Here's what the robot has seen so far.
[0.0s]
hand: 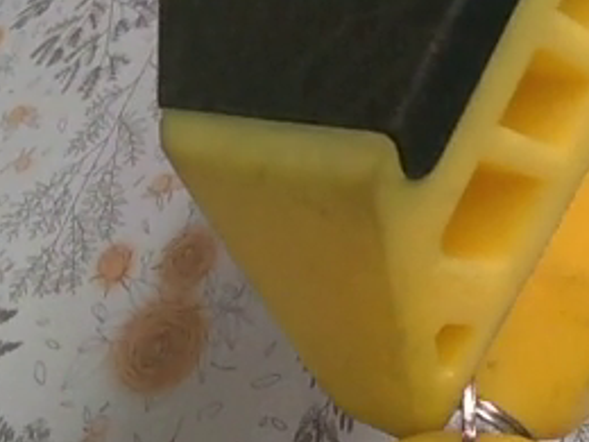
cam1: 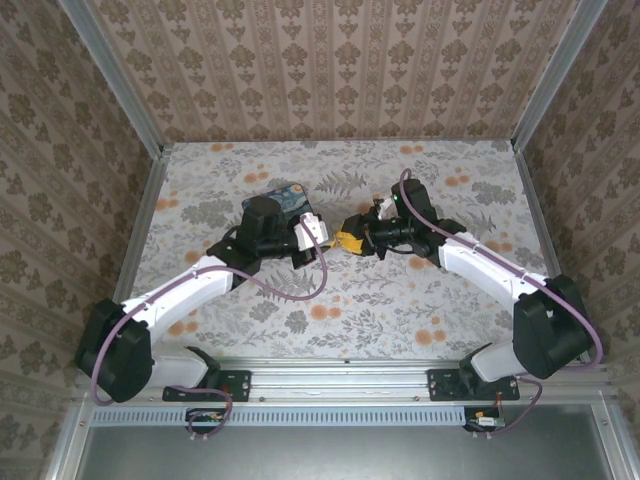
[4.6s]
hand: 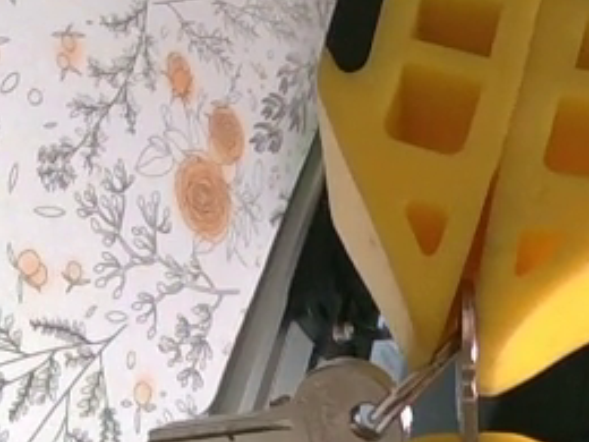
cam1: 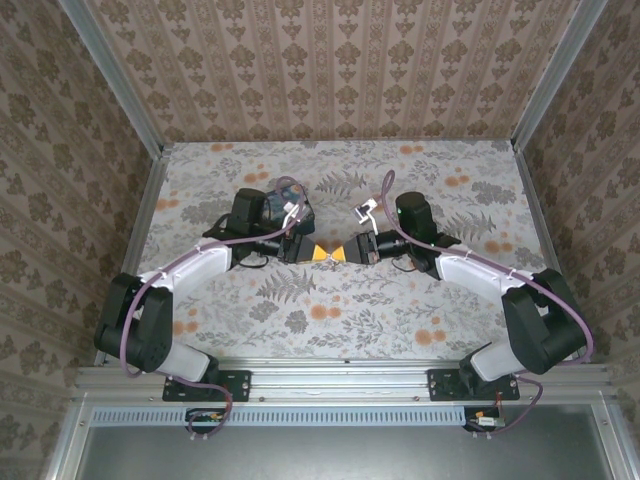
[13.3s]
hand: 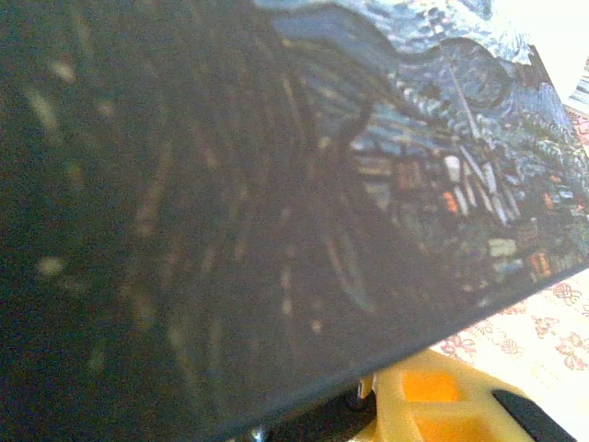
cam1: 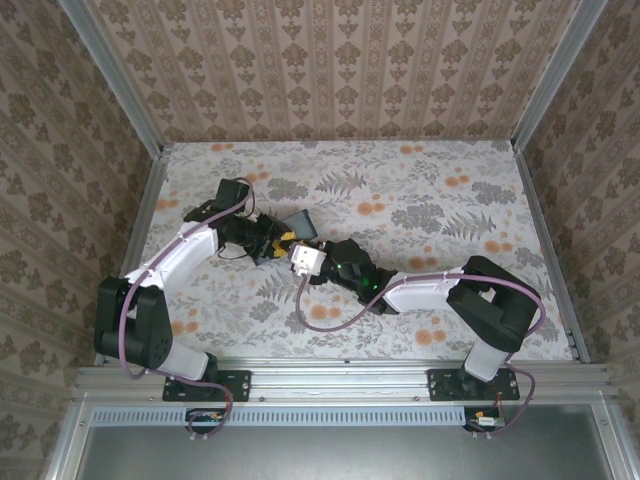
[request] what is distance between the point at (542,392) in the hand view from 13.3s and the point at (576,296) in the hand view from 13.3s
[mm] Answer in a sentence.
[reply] Taking depth into account, the point at (542,392) in the hand view from 13.3s and the point at (576,296) in the hand view from 13.3s are 180 millimeters apart.
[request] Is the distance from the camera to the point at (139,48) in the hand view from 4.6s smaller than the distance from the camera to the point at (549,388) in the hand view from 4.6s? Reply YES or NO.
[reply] YES.
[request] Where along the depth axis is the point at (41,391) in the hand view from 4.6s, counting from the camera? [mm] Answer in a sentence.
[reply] The point at (41,391) in the hand view from 4.6s has a depth from the camera of 314 millimeters.
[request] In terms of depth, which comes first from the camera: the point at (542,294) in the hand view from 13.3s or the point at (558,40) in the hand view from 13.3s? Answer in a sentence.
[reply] Measured from the camera, the closer of the point at (542,294) in the hand view from 13.3s and the point at (558,40) in the hand view from 13.3s is the point at (558,40) in the hand view from 13.3s.
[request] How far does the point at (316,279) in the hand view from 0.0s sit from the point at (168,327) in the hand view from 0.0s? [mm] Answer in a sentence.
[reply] The point at (316,279) in the hand view from 0.0s lies at a distance from the point at (168,327) in the hand view from 0.0s of about 315 millimeters.
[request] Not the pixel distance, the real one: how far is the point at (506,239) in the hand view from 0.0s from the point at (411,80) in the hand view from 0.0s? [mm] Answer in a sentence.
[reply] Between the point at (506,239) in the hand view from 0.0s and the point at (411,80) in the hand view from 0.0s, the distance is 23 millimeters.
